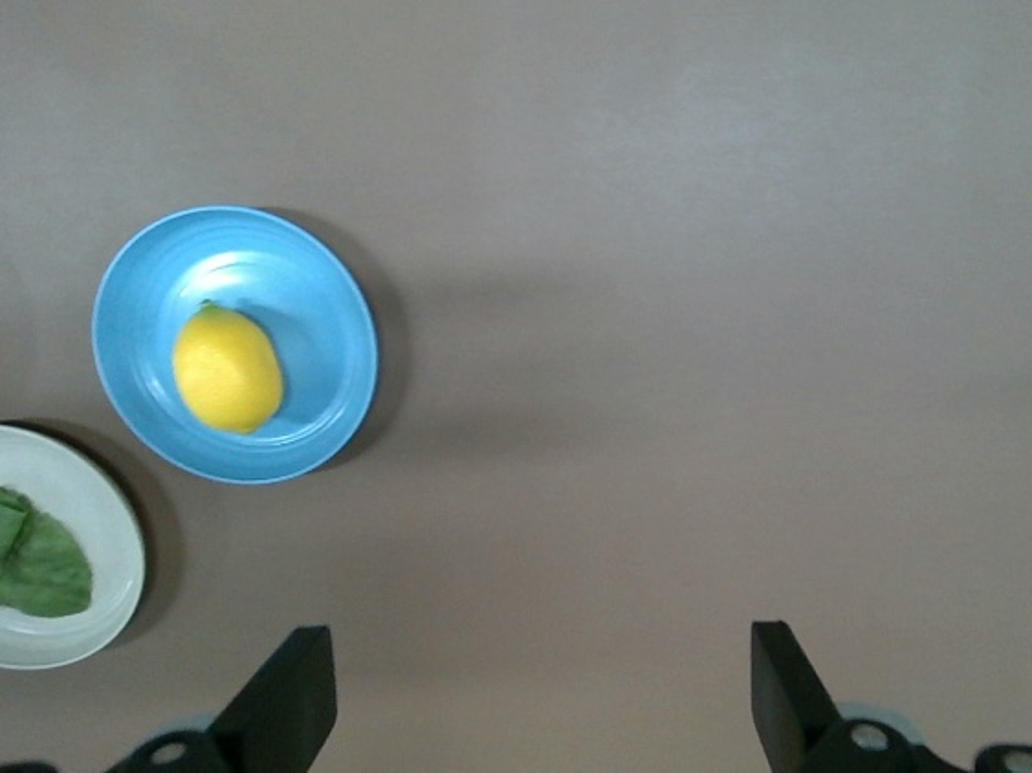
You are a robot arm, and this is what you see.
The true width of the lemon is 3 in.
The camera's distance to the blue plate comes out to 20 in.
